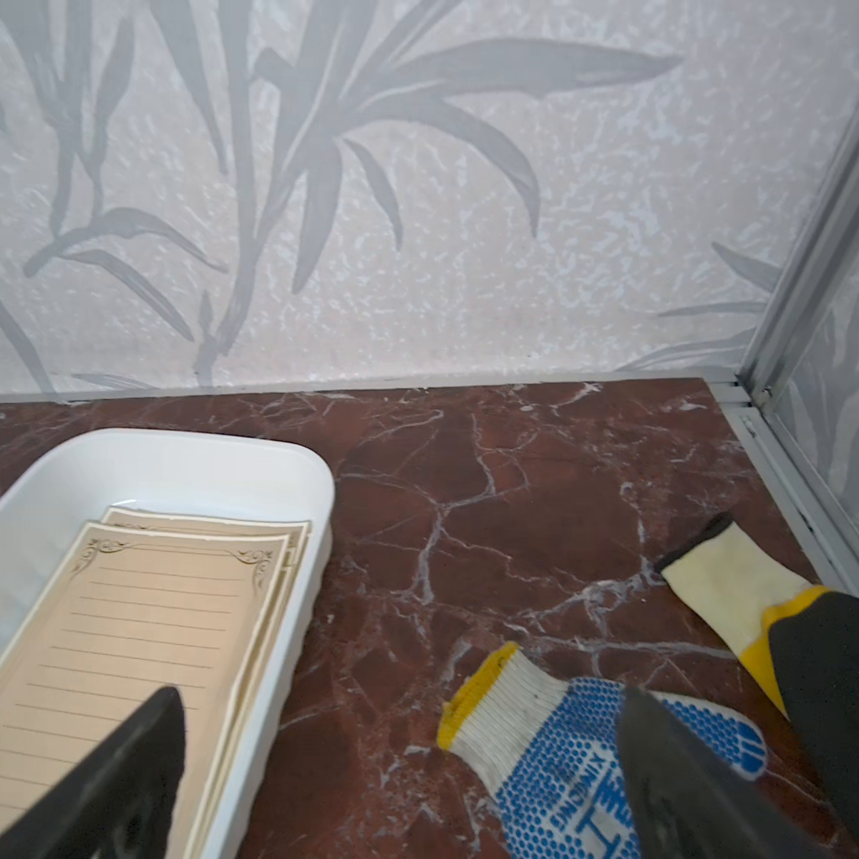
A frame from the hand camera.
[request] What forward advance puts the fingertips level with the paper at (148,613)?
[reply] 20.0cm in the pointing direction.
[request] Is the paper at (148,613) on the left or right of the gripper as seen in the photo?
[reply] Hmm, left.
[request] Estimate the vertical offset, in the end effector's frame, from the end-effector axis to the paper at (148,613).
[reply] Shift 18.2cm down.
